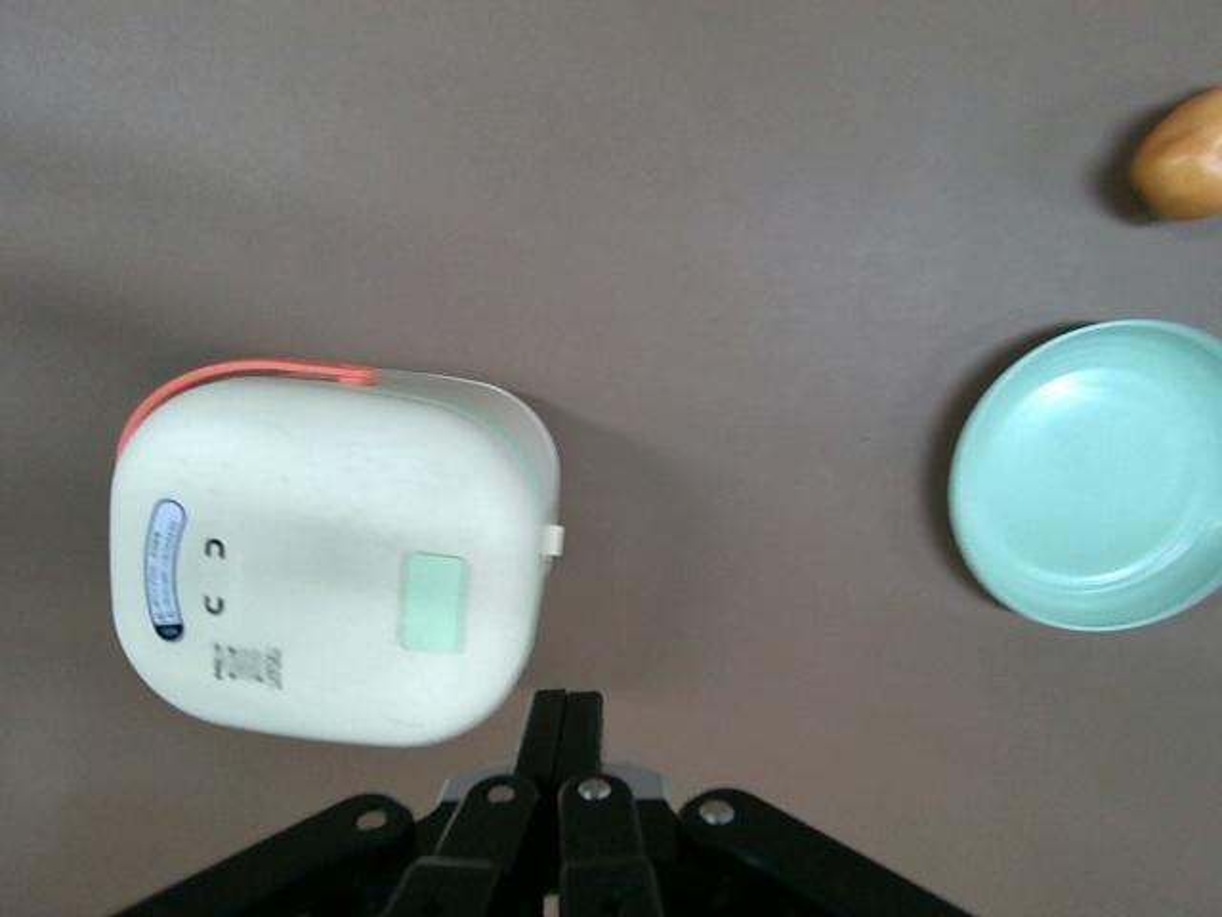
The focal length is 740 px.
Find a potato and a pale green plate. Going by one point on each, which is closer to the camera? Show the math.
Potato: pixel (1177, 163), depth ≈ 40.0 cm
Pale green plate: pixel (1089, 453), depth ≈ 46.4 cm
Compare the depths: 40.0 < 46.4
Closer to the camera: potato
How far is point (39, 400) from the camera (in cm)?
47.3
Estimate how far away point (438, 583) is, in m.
0.305
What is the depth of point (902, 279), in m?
0.455
